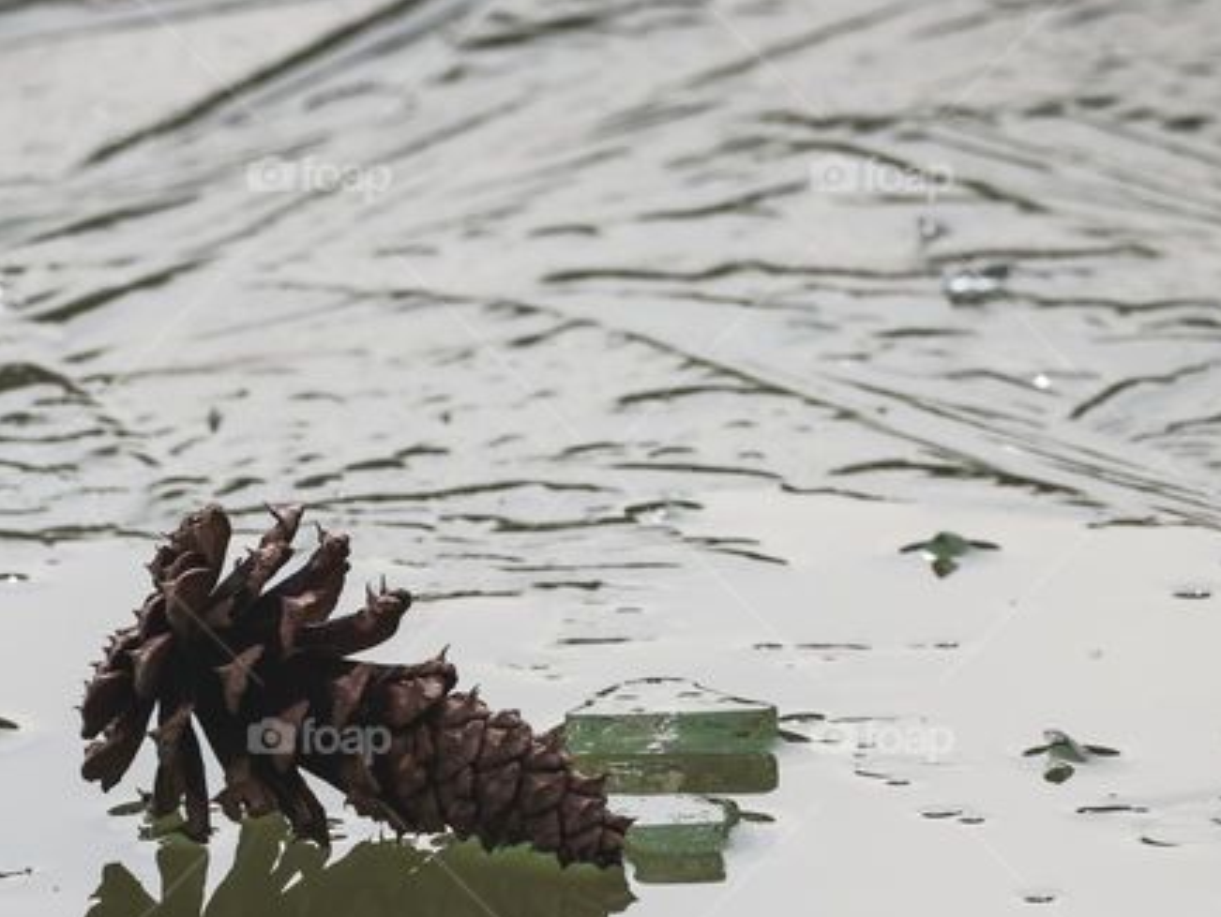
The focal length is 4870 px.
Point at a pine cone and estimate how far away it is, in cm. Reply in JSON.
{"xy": [319, 710], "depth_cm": 108.1}
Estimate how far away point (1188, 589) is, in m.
1.26
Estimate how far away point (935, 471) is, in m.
1.35
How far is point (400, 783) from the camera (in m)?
1.08
